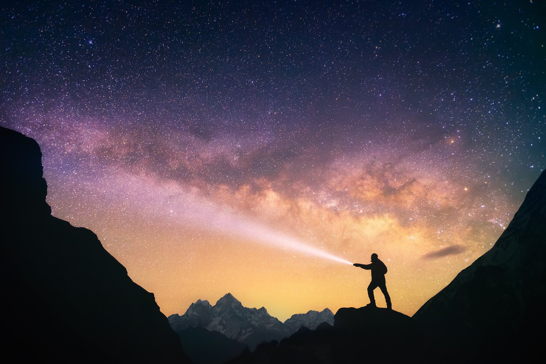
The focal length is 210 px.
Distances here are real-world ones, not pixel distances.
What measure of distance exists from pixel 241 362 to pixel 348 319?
30.6ft

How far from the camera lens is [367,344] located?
12070 millimetres

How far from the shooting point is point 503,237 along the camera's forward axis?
49.1 feet

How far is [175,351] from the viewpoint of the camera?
32.8 m

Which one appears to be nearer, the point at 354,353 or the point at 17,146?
the point at 354,353

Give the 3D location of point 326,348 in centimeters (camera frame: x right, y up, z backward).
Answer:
(373, -1167, -1444)

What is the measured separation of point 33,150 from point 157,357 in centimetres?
3047

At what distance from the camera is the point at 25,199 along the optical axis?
21484mm

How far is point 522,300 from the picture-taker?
11.7 metres

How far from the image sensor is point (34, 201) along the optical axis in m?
22.5

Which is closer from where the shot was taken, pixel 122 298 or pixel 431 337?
pixel 431 337

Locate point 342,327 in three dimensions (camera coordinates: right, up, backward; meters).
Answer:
(4.74, -9.90, -14.07)

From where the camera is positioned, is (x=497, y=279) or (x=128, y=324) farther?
(x=128, y=324)

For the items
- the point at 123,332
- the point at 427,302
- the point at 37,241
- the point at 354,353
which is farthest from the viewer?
the point at 123,332

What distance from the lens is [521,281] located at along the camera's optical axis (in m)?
12.1

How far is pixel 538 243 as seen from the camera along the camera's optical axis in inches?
478

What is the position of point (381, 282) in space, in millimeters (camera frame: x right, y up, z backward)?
(6786, -6265, -12852)

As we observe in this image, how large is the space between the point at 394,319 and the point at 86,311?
29.3 meters

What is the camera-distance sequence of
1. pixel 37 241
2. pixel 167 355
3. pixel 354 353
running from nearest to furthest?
1. pixel 354 353
2. pixel 37 241
3. pixel 167 355

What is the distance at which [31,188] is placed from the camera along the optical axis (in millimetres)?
22500

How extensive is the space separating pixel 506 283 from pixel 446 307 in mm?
3862

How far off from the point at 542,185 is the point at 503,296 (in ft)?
26.3

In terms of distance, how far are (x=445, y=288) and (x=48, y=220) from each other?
40.5 meters
